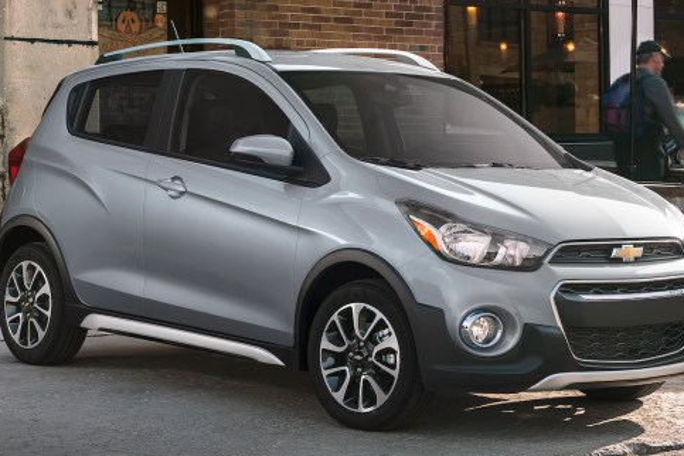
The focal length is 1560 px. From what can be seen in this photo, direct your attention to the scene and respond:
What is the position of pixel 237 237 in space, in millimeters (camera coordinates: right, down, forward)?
(-483, 42, 7281)

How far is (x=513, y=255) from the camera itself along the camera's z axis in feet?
21.2

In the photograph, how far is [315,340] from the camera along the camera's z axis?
6.90m

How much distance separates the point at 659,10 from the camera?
56.9 ft

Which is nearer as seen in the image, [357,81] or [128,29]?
[357,81]

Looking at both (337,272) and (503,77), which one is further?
(503,77)

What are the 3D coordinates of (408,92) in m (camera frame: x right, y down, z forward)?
(0.33, -0.68, 7.80)

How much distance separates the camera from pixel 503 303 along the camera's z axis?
6402 mm

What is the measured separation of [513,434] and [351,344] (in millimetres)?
812

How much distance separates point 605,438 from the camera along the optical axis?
6.71 metres

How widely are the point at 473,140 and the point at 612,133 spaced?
4.68 meters

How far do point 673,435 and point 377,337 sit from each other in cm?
136

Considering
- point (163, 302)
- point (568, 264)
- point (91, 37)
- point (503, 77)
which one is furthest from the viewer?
point (503, 77)

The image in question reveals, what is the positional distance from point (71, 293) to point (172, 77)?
4.16 ft

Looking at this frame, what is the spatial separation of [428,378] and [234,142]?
1.55m

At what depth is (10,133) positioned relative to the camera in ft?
43.0

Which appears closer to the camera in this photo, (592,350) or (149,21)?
(592,350)

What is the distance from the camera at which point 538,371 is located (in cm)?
641

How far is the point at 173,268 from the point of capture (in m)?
7.62

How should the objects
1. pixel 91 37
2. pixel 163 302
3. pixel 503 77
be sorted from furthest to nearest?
pixel 503 77 > pixel 91 37 > pixel 163 302

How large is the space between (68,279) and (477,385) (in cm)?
278

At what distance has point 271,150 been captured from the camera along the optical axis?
6.99 m

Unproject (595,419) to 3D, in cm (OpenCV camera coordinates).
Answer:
(117, 88, 716)
